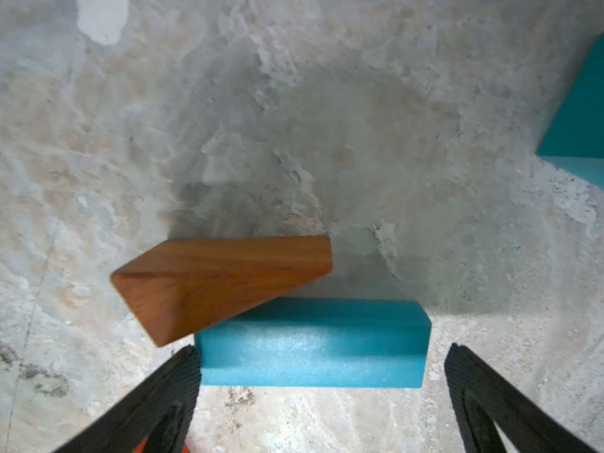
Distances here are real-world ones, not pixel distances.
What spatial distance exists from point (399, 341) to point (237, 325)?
2.32 inches

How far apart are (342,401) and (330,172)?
0.331 feet

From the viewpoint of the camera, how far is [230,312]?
0.265 ft

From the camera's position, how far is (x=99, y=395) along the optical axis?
12.2cm

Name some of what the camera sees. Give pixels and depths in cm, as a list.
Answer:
- brown wedge [221,281]: 7.8 cm
- teal cuboid [313,341]: 9.2 cm

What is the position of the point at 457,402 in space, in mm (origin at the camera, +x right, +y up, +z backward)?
(54, -57, -85)

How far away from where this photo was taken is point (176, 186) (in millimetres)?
98

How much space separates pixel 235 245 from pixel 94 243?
0.184 ft

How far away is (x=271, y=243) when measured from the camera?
95 millimetres

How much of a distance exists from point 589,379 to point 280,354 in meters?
0.15

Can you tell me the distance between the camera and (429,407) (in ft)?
0.40

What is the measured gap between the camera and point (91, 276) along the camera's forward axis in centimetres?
10.7

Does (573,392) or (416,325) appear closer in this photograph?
(416,325)

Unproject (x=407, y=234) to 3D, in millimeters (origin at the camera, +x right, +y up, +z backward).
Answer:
(43, -3, -100)

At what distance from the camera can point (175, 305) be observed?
8.0 cm

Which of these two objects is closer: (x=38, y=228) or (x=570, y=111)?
(x=570, y=111)

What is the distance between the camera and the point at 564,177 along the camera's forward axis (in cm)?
9.2
